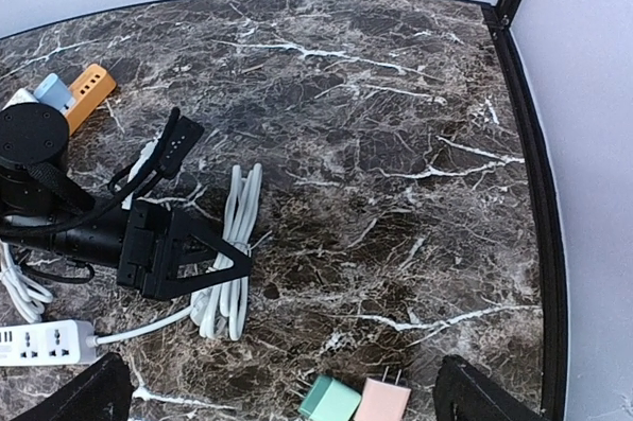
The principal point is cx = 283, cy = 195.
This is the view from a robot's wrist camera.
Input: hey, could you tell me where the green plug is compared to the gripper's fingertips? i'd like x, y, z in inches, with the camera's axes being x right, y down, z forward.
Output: (1.7, 5.1, 7.4)
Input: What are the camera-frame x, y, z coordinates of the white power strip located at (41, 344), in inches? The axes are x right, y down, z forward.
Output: (-10.7, 6.5, 12.7)
